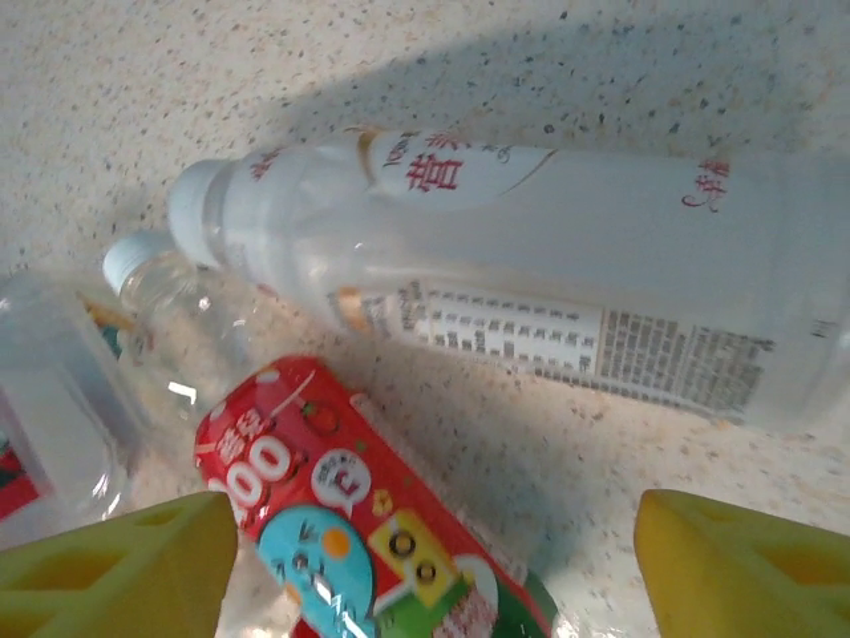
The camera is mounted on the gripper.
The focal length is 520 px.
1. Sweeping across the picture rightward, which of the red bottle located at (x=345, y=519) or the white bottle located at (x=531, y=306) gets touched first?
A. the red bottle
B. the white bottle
A
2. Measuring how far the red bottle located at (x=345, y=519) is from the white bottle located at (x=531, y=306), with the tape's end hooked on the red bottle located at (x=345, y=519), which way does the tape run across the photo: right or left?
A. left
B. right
B
